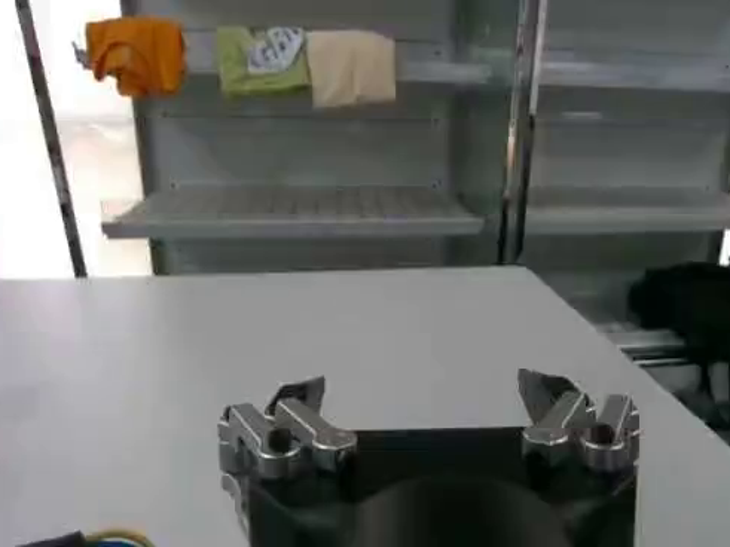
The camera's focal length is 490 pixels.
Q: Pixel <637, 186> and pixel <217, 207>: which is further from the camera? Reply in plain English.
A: That's pixel <637, 186>.
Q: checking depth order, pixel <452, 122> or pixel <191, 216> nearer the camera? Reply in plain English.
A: It looks like pixel <191, 216> is nearer.
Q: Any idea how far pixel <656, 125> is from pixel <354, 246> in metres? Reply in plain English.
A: Approximately 1.06 m.
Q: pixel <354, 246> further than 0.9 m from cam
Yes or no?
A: Yes
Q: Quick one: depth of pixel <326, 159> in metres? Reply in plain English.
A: Pixel <326, 159> sits about 1.52 m away.
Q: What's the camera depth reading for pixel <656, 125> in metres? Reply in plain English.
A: 1.52 m or so.
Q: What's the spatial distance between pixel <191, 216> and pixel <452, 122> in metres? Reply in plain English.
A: Best guess: 0.80 m.
